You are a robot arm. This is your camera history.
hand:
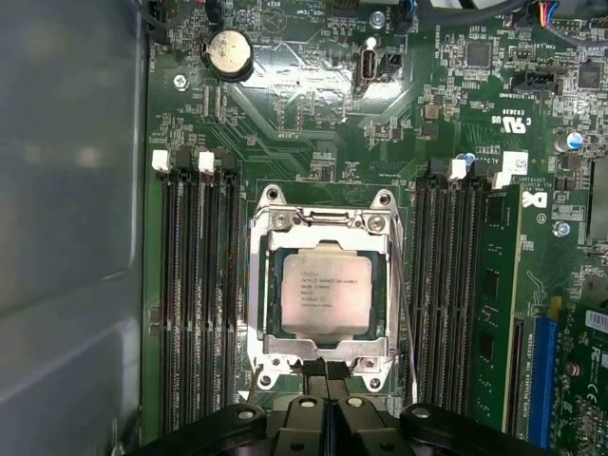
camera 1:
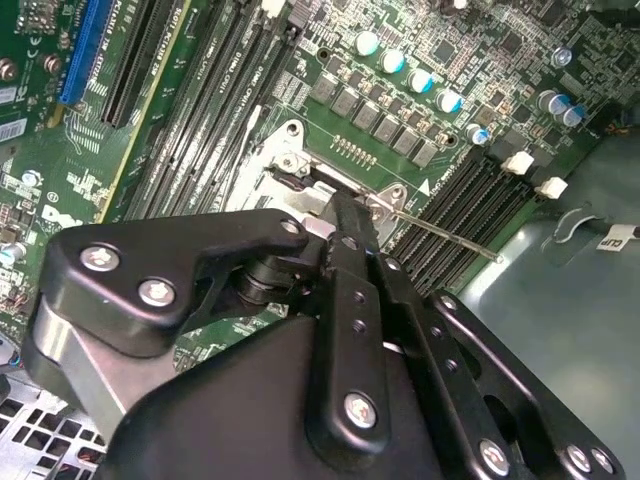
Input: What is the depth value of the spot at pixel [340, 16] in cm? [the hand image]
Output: 18.6 cm
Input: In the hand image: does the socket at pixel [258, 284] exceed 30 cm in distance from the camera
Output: no
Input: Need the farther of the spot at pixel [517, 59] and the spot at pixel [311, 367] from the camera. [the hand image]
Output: the spot at pixel [517, 59]
